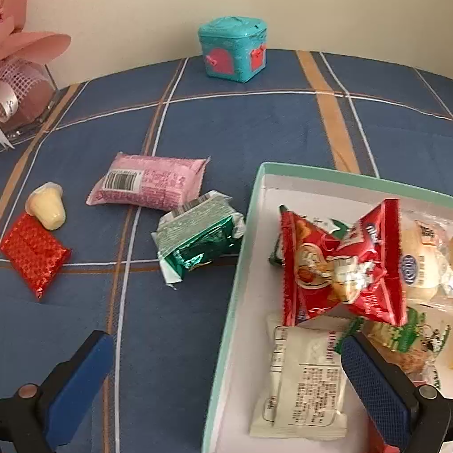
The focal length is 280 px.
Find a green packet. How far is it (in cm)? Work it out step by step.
Position in the image: (201, 230)
Endpoints: (157, 255), (240, 213)
Size in the image = √((240 − 157)² + (255 − 213)²) = 93 px
Actual size ≈ 6.2 cm
Distance = focal length × actual size ÷ size in the image = 280 × 6.2 ÷ 93 = 18.7 cm
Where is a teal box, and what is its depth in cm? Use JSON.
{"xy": [233, 45], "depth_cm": 27.9}
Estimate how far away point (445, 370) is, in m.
0.151
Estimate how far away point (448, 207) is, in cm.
19.5
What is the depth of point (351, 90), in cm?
30.5
